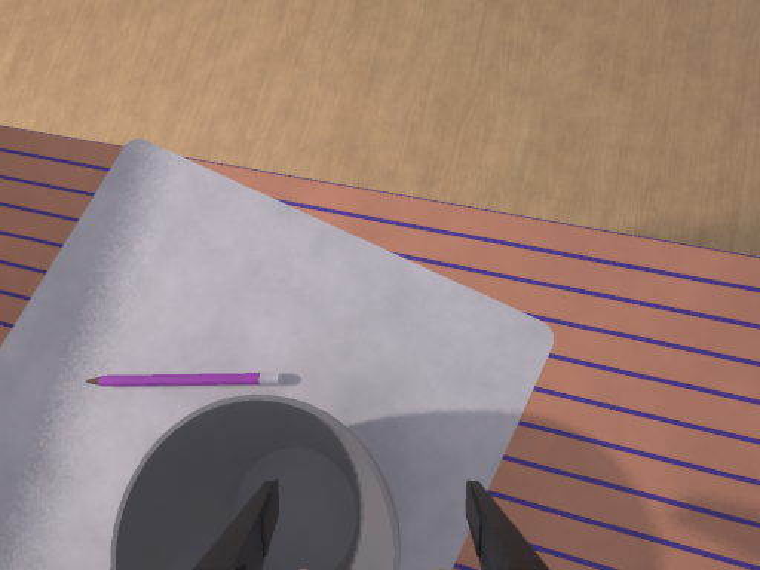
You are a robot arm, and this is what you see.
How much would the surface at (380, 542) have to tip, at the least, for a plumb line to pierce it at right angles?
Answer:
~61 degrees
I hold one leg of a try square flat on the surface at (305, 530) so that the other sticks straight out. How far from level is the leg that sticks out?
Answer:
~90 degrees
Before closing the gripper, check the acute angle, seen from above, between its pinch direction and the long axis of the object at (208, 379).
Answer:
~1 degree
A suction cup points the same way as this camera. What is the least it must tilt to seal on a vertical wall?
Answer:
~75 degrees
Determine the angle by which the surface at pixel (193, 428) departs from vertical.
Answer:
~10 degrees
